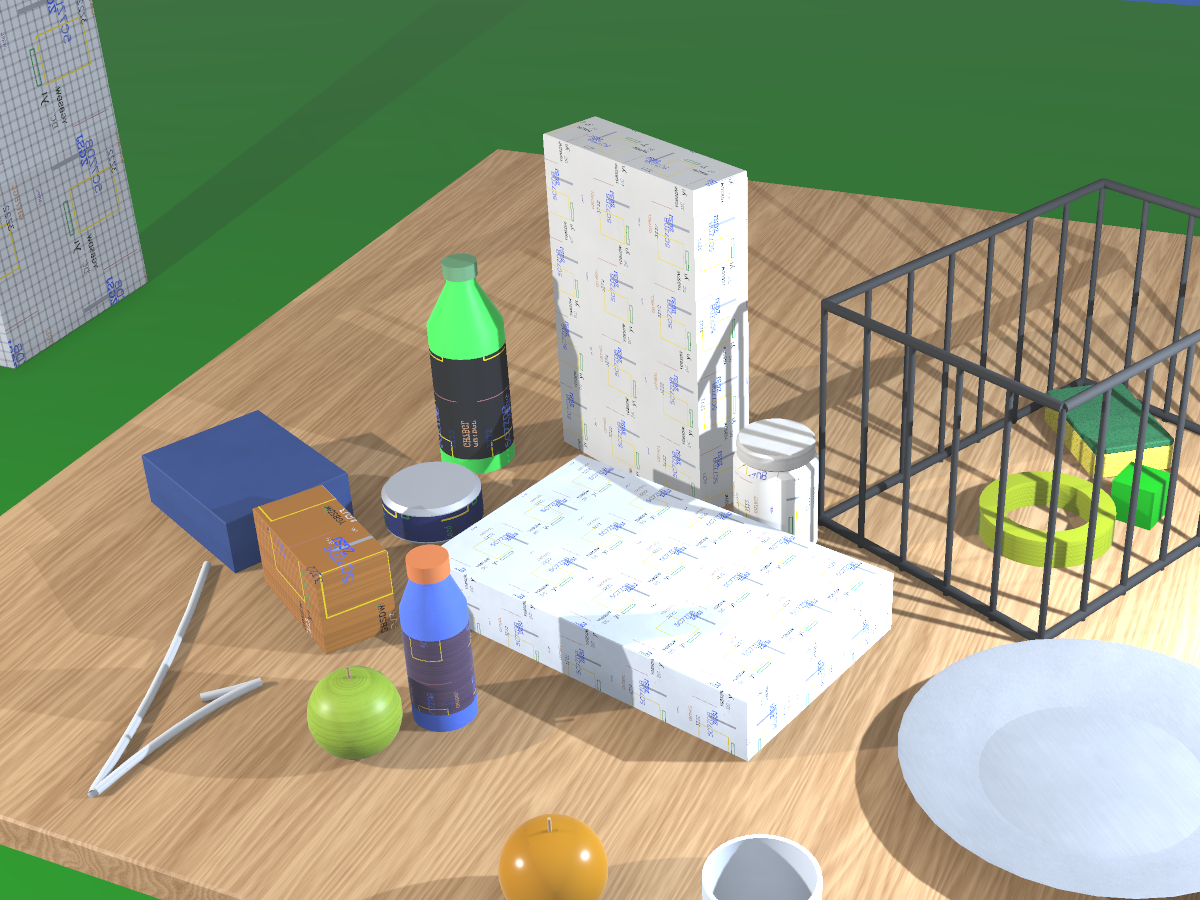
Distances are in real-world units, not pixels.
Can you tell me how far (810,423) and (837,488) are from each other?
4.53 inches

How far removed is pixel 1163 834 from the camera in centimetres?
112.4

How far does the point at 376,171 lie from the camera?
4388 millimetres

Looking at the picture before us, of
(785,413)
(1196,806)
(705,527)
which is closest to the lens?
(1196,806)

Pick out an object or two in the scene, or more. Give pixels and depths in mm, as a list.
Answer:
- box [669,601]: 1289 mm

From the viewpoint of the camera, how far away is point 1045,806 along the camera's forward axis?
3.778ft

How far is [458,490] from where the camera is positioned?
1471 mm

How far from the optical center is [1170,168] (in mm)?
4149

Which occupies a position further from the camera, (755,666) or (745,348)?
(745,348)

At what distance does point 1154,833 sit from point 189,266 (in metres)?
3.162

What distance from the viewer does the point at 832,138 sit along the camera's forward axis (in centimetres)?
442.9

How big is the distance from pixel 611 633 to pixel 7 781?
43.9 centimetres

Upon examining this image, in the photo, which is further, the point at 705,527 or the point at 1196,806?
the point at 705,527

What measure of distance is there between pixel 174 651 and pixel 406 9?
179.03 inches

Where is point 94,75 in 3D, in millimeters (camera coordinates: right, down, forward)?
(-1040, -771, 3595)

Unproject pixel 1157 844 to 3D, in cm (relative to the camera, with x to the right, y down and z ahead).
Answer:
(35.6, 25.2, 111.7)

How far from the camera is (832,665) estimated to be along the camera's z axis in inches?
50.03

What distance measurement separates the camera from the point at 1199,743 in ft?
3.917
